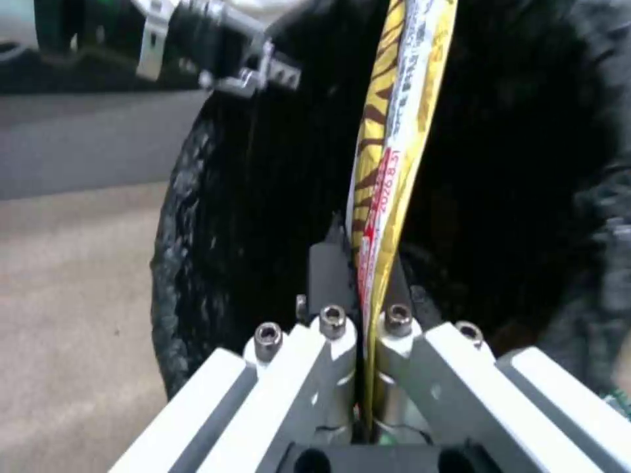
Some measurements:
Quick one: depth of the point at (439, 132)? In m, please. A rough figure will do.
0.27 m from the camera.
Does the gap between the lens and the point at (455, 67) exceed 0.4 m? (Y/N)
N
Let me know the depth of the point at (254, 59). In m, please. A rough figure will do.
It's about 0.23 m away.
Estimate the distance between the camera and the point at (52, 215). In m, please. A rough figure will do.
It's roughly 0.66 m from the lens.
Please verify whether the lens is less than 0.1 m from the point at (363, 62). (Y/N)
N
